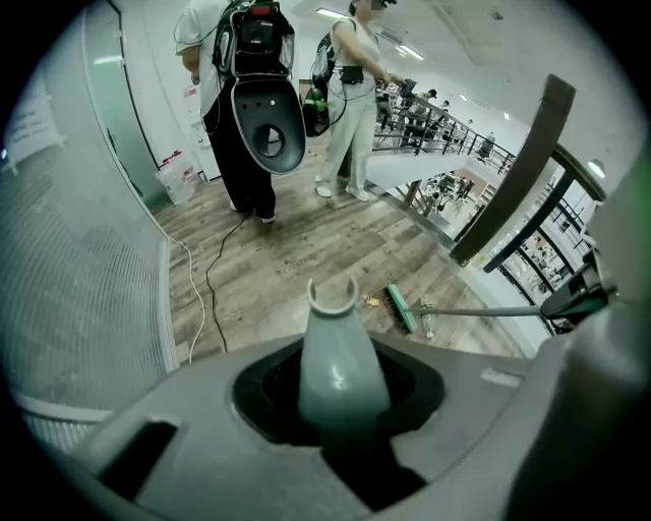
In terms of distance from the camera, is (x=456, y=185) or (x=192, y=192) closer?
(x=192, y=192)

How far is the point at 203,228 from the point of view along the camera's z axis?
3.479 feet

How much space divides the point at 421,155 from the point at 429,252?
245.6cm

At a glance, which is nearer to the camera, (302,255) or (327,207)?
(302,255)

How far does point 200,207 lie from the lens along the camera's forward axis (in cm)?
123.6

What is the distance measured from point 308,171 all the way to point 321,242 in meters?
1.14

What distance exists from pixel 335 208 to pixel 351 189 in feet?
0.95

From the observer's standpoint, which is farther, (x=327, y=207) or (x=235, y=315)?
(x=327, y=207)

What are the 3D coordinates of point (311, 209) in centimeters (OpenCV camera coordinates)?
(-14.2, -40.1, 120.9)

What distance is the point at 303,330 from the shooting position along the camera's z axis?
0.68 meters

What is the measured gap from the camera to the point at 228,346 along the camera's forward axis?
604 mm

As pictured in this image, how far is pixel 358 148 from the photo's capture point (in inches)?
42.33

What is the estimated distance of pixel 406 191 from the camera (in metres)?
3.02

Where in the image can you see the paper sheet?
(26,124)

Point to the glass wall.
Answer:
(96,253)

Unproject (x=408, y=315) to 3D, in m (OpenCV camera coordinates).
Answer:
(0.337, 0.247, 0.592)

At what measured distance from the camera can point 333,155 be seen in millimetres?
1115

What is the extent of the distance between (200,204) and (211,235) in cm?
62.4

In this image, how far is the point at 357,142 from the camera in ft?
3.44
